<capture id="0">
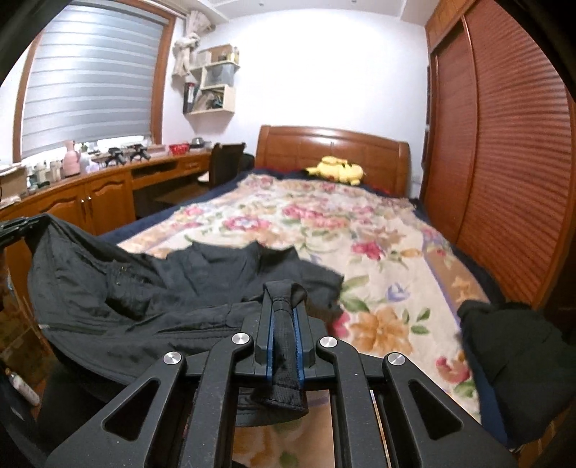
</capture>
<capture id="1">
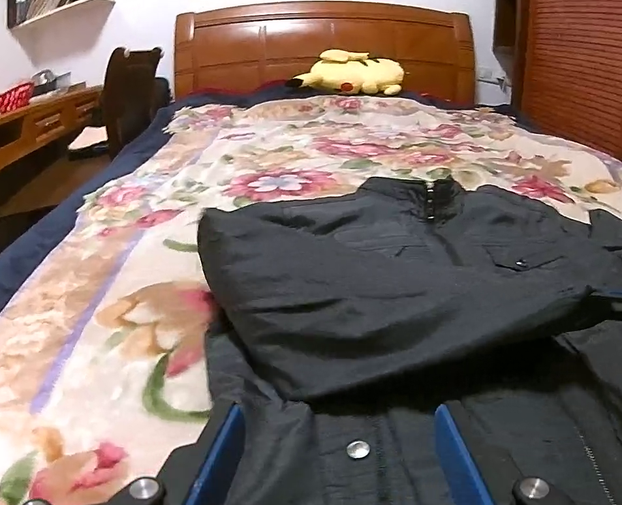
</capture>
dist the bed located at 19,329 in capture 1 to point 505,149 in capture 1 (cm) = 116
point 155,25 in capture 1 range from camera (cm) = 168
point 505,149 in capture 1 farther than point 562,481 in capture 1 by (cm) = 84
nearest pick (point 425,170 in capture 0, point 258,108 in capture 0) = point 425,170 in capture 0
